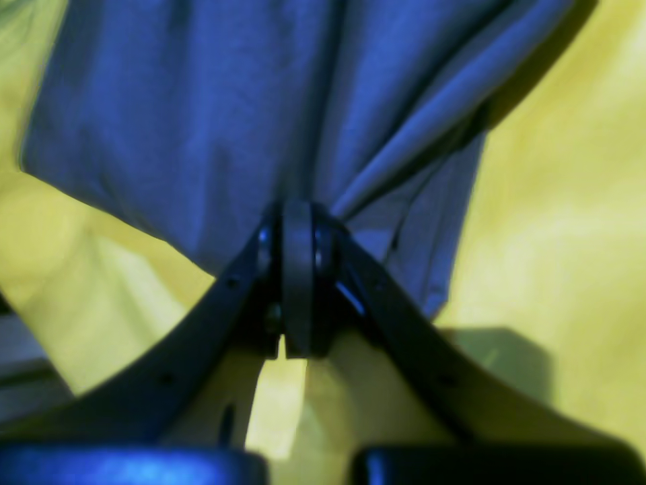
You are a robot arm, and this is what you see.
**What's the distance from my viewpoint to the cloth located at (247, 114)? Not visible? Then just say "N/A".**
15.6 cm

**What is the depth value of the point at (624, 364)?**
12.7 cm

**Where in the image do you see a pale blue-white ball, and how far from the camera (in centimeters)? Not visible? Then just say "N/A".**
N/A

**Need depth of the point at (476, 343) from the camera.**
14.0 cm

